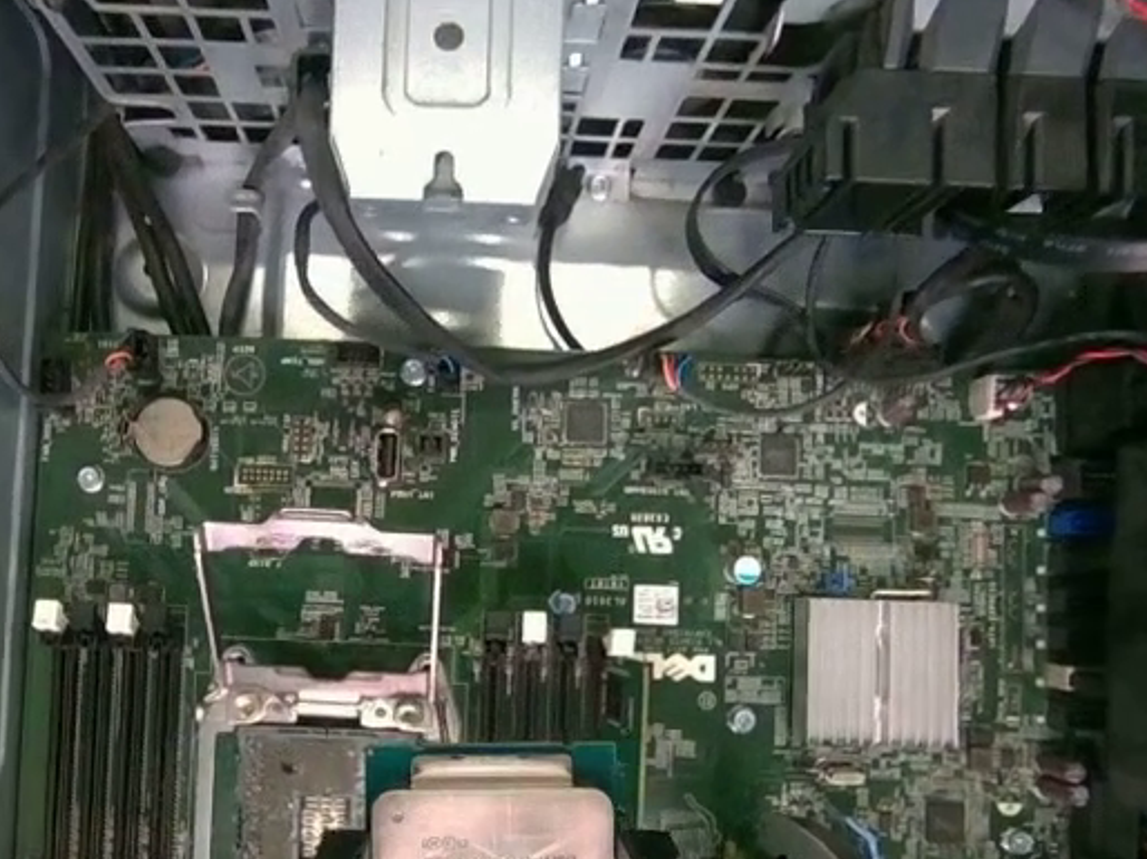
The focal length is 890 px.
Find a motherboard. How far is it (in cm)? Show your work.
Pixel: (791, 610)
Edges: (29, 658), (1042, 671)
Size in pixels = sqrt((1042 - 29)^2 + (671 - 658)^2) = 1013 px
Physical size ≈ 29.9 cm
Distance = focal length * physical size / size in pixels = 890 * 29.9 / 1013 = 26.3 cm
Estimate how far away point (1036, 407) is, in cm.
26.5
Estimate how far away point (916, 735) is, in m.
0.248
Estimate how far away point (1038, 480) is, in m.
0.261
